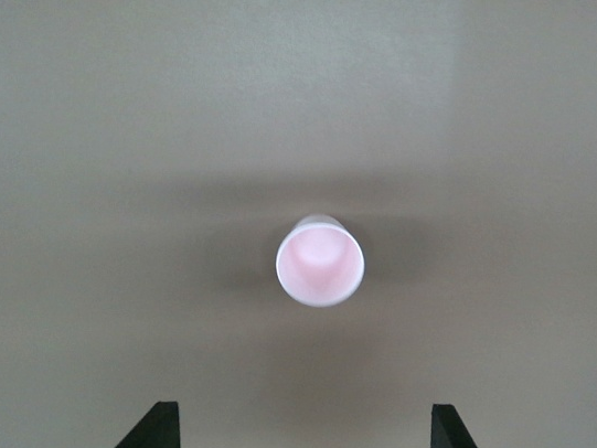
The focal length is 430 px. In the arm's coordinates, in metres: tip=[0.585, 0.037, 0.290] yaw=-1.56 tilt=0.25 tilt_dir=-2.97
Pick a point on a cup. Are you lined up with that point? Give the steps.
Cup: pixel (320, 264)
Spot straight below the gripper: (311, 222)
Offset right in the picture: about 0.006 m
Offset up in the picture: about -0.048 m
Picture right, in the arm's axes = (cos(yaw), sin(yaw)) = (cos(-1.56), sin(-1.56)) = (0.011, -1.000)
Picture up, in the arm's axes = (-sin(yaw), cos(yaw)) = (1.000, 0.011)
Move = offset right * picture right + offset up * picture up = 0.006 * (0.011, -1.000) + (-0.048) * (1.000, 0.011) = (-0.048, -0.007) m
Target = tip + move = (0.585, 0.037) + (-0.048, -0.007) = (0.537, 0.030) m
Distance to move = sqrt((-0.048)^2 + (-0.007)^2) = 0.049 m
Lined up (within 0.02 m)? 0.049 >= 0.02, so no
